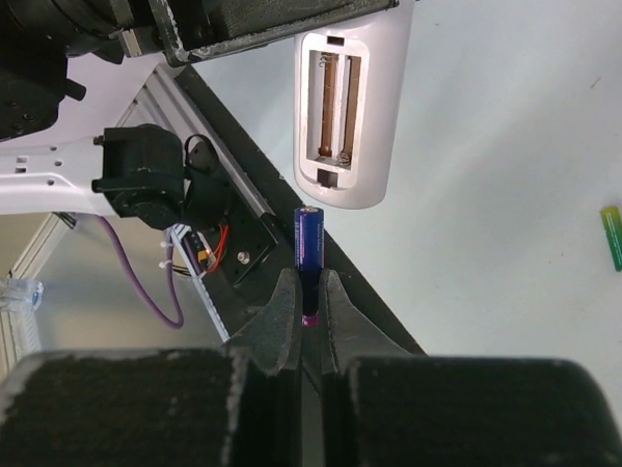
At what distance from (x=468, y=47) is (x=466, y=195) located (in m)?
0.138

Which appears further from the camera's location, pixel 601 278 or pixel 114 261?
pixel 114 261

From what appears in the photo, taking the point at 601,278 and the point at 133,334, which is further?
the point at 133,334

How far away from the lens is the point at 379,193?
0.595 feet

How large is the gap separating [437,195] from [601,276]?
0.434ft

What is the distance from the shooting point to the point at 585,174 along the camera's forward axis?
0.287 metres

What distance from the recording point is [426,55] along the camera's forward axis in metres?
0.381

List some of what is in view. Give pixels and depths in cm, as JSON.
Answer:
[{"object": "green battery", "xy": [618, 238], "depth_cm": 26.4}, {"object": "purple battery", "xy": [308, 246], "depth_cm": 14.0}]

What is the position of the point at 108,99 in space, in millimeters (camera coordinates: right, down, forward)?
(-315, -209, 631)

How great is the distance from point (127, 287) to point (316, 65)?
506mm

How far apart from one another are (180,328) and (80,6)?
363 mm

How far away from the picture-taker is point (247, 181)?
475 millimetres

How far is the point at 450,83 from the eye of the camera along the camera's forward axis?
36.1 centimetres

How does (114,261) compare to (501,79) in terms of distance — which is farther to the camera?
(114,261)

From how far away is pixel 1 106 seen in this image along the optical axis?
233mm

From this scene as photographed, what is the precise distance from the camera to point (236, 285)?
44.4cm

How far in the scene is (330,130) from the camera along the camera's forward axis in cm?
17.2

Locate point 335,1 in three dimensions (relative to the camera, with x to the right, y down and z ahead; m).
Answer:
(0.008, -0.076, 0.132)
